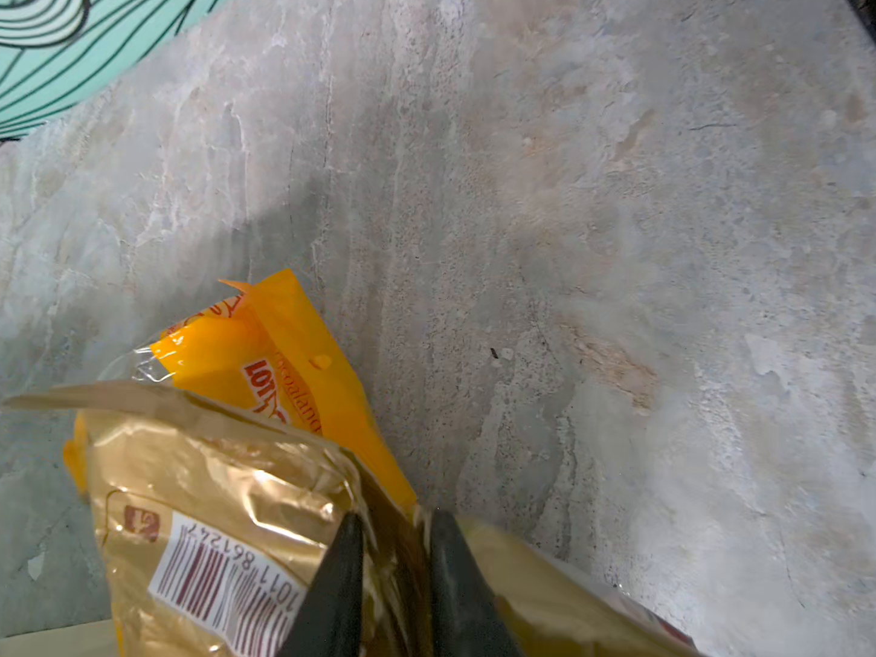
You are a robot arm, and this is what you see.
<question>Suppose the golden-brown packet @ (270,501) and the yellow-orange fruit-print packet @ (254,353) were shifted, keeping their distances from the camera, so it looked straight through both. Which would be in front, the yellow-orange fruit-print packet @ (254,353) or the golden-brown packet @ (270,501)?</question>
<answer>the golden-brown packet</answer>
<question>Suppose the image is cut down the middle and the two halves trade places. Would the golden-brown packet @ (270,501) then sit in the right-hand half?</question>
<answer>yes</answer>
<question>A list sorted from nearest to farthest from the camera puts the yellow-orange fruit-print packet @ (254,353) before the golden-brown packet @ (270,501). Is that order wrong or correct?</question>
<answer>wrong</answer>
